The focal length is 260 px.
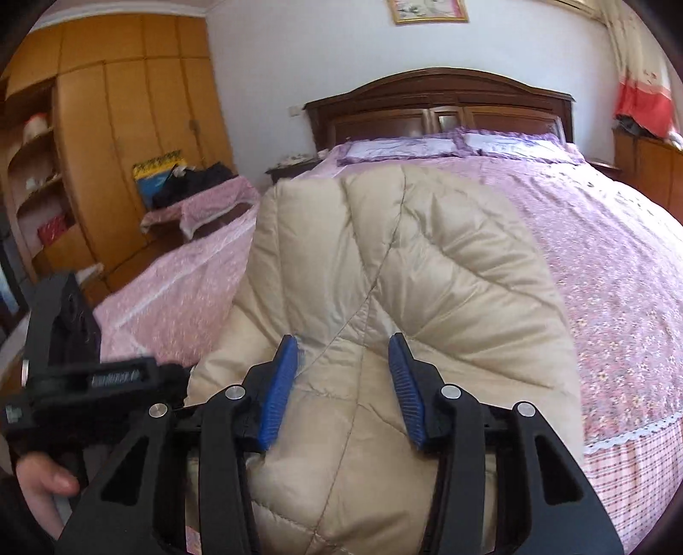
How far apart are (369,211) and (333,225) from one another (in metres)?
0.022

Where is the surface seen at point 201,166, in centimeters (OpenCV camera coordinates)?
(-114.6, -94.6, 184.3)

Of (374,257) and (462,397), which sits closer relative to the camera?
(462,397)

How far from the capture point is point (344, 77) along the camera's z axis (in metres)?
1.547

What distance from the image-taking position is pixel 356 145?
5.083ft

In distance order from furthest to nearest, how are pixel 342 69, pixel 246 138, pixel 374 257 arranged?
pixel 246 138 > pixel 342 69 > pixel 374 257

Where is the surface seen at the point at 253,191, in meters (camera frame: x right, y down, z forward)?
(-0.585, -0.608, 1.685)

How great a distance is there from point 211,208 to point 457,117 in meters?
1.694

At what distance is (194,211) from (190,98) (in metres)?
1.262

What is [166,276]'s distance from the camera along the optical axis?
1.567 feet

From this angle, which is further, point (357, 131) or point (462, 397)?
point (357, 131)

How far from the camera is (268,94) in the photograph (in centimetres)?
176.8

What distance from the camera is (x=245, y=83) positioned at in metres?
1.746

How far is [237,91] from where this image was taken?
1.807 meters

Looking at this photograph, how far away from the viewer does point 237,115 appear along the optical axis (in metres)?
1.944

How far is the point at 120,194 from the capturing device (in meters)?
1.214

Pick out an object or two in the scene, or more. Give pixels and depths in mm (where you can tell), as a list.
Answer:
- jacket (405, 264): 133 mm
- bed (618, 274)

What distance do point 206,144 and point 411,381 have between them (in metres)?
2.434
